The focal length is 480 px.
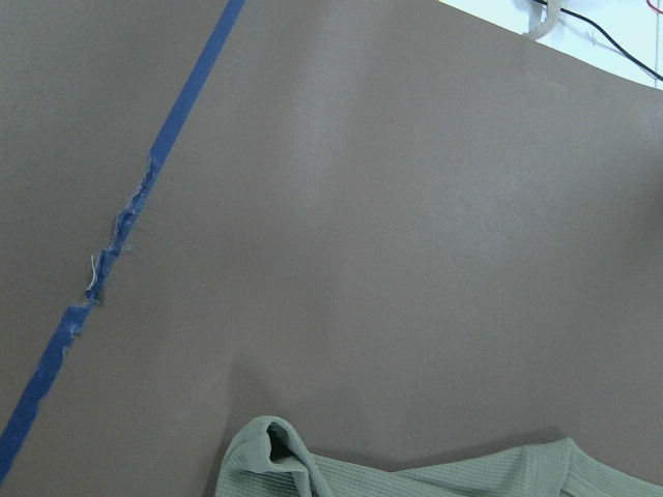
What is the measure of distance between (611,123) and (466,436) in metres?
0.25

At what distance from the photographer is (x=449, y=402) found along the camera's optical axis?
25.9 centimetres

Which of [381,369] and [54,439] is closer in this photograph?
[54,439]

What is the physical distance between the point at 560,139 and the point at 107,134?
0.29 metres

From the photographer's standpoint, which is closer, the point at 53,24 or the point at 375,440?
the point at 375,440

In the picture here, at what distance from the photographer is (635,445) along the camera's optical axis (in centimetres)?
27.4

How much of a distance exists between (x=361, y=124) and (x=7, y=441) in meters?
0.25

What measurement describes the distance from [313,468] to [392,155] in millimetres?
185

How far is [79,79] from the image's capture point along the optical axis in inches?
10.84

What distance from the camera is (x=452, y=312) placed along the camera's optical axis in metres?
0.28

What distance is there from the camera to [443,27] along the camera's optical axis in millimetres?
347

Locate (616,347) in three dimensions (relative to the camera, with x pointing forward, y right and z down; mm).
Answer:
(292, 173, 58)

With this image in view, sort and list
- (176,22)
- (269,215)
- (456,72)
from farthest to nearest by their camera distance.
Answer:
(456,72) → (176,22) → (269,215)

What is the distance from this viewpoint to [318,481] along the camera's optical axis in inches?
9.12

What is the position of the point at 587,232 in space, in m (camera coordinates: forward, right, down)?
(0.315, 0.167, -0.012)

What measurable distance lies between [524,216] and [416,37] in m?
0.15

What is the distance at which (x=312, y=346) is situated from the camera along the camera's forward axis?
0.25 metres

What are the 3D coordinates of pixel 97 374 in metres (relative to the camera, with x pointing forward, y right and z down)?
(0.228, -0.111, 0.058)

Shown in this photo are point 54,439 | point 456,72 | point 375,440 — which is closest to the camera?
point 54,439

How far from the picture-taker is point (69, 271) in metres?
0.24

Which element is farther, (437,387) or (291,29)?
(291,29)

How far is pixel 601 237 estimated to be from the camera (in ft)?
1.03

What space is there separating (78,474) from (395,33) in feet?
1.05
